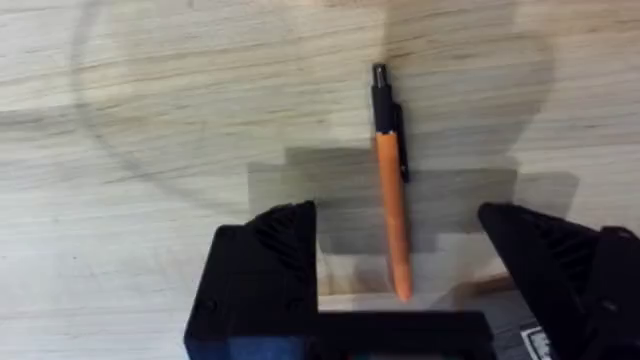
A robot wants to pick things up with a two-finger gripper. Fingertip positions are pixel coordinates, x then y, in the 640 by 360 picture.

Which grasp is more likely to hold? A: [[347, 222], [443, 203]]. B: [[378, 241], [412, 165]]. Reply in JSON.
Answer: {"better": "A", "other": "slips"}

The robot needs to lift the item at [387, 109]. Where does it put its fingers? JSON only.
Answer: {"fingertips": [[349, 214], [445, 191]]}

